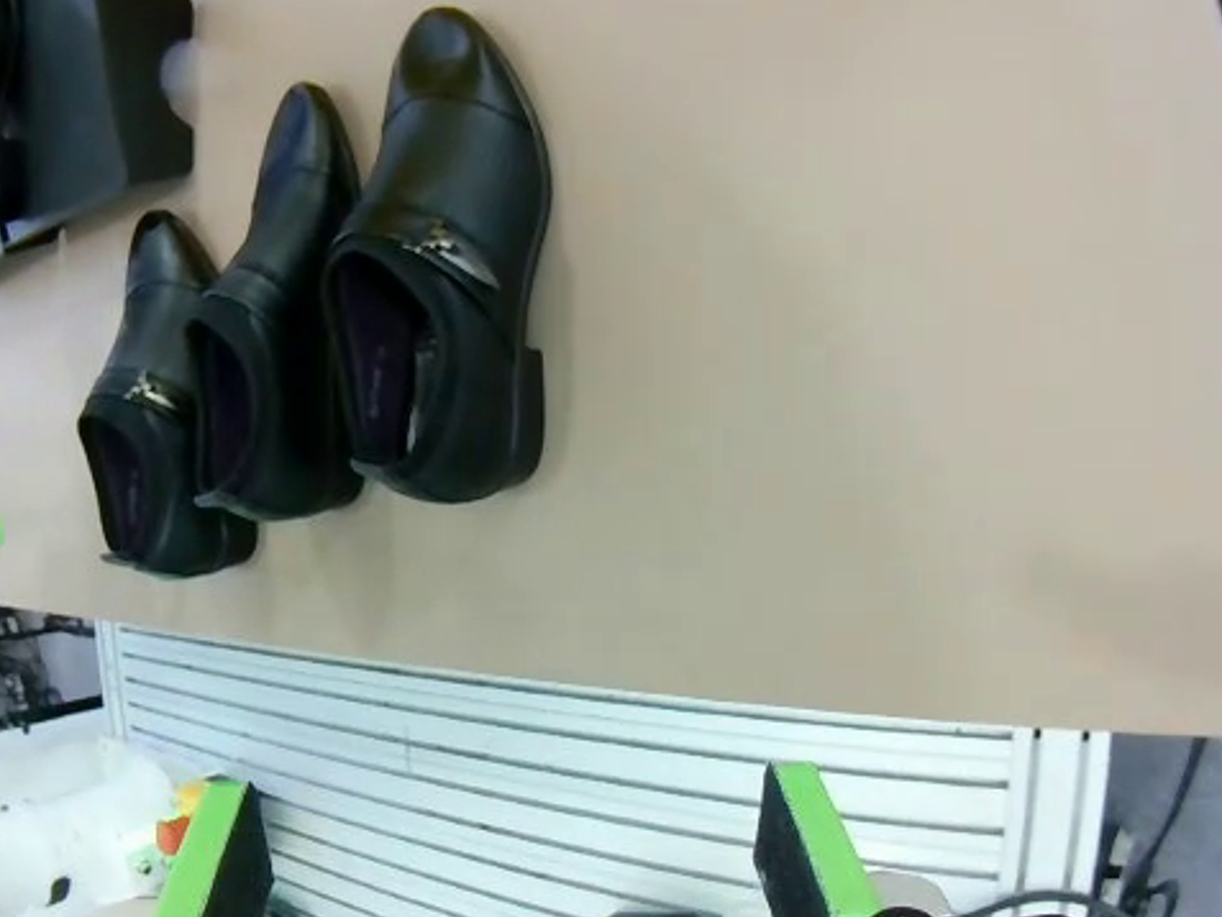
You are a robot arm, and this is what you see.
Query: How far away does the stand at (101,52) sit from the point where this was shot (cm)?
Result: 57.4
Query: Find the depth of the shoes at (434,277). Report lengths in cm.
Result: 41.2
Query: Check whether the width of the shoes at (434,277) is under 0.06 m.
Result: No
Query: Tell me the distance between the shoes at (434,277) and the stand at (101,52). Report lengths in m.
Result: 0.384
